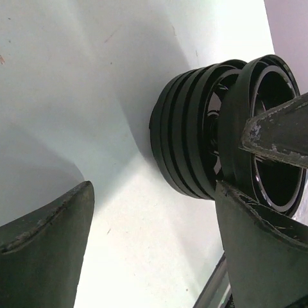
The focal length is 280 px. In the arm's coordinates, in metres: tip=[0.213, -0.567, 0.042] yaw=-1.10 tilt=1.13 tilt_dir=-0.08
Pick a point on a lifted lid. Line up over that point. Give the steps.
Lifted lid: at (236, 128)
Where the gripper would land: (120, 184)
Offset right in the image: about 0.008 m
Offset up in the image: about 0.029 m
Image right, in the arm's axes = (cos(yaw), sin(yaw)) = (cos(-1.10), sin(-1.10)) = (0.454, -0.891)
Image up, in the arm's axes = (-sin(yaw), cos(yaw)) = (0.891, 0.454)
Move = offset right * image right + offset up * image up = 0.008 * (0.454, -0.891) + 0.029 * (0.891, 0.454) = (0.029, 0.006) m
Target = tip + move = (0.213, -0.567) + (0.029, 0.006) = (0.242, -0.561) m
Distance to move = sqrt(0.029^2 + 0.006^2) = 0.030 m
Lined up already (within 0.02 m)? 0.030 >= 0.02, so no
